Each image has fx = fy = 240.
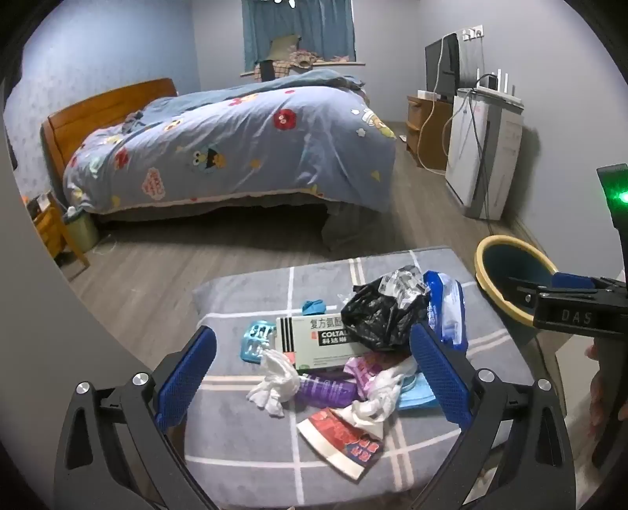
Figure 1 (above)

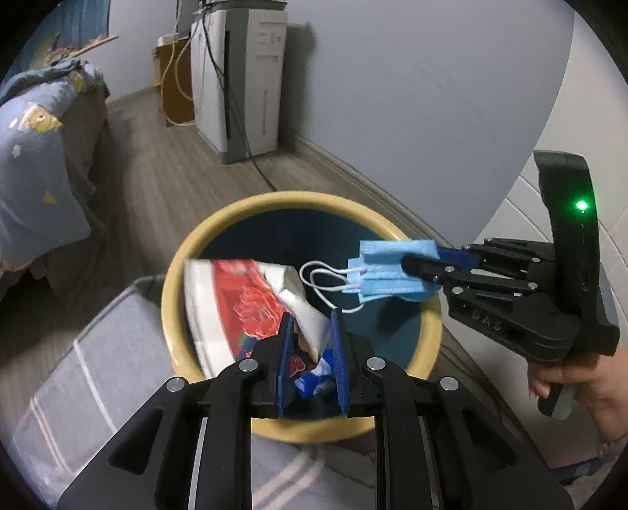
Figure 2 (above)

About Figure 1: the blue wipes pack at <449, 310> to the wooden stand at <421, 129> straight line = 147.7 cm
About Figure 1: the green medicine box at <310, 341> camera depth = 29.9 cm
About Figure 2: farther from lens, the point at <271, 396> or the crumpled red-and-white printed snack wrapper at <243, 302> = the crumpled red-and-white printed snack wrapper at <243, 302>
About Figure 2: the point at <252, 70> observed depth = 57.1 cm
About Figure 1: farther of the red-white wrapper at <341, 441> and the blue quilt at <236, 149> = the blue quilt
